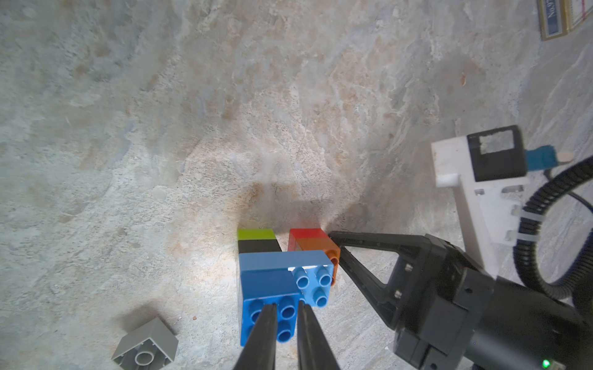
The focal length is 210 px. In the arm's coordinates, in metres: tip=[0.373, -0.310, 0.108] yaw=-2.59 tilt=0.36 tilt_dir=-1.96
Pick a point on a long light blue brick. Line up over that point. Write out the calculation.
Long light blue brick: at (283, 259)
Where the gripper would land: (271, 266)
Gap right in the picture ≈ 0.010 m
Gap up in the picture ≈ -0.001 m
Picture right, in the arm's axes = (cos(yaw), sin(yaw)) = (cos(-2.59), sin(-2.59)) = (-0.852, -0.524)
Picture up, in the arm's axes = (-sin(yaw), cos(yaw)) = (0.524, -0.852)
Move = gap right * picture right + gap up * picture up = 0.010 * (-0.852, -0.524) + (-0.001) * (0.524, -0.852) = (-0.009, -0.004) m
New position = tip + move = (0.373, -0.310) + (-0.009, -0.004) = (0.364, -0.314) m
Distance to move = sqrt((-0.009)^2 + (-0.004)^2) = 0.010 m
Lined up already (within 0.02 m)? 0.010 < 0.02, so yes
